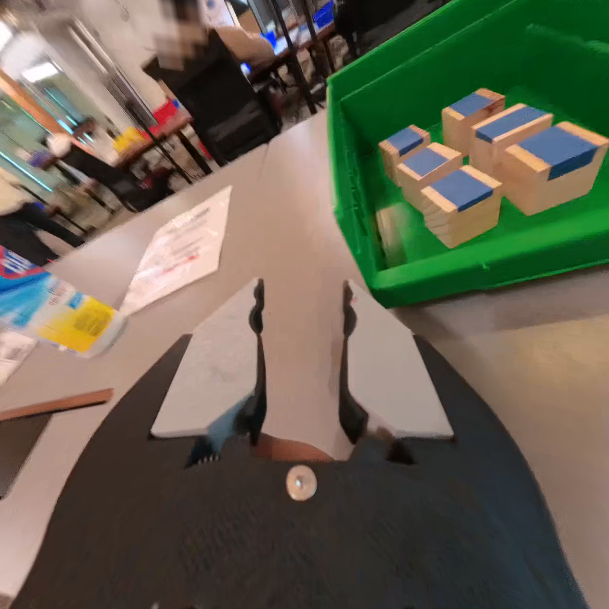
Find the depth of the blue-and-yellow packet at <66, 316>. In cm, please. -> 34.3
How much larger is the depth of the surface at <206, 221> than that of the green bin at <428, 283>? In cm, please. -> 34.2
depth of the white printed sheet at <184, 247>
In cm, please. -> 48.0
Say whether the surface at <203, 440> sits closer to the lens than the surface at <572, 81> does. -> yes
Is the surface at <460, 21> or is the surface at <317, 415> the farther one from the camera? -> surface at <460, 21>
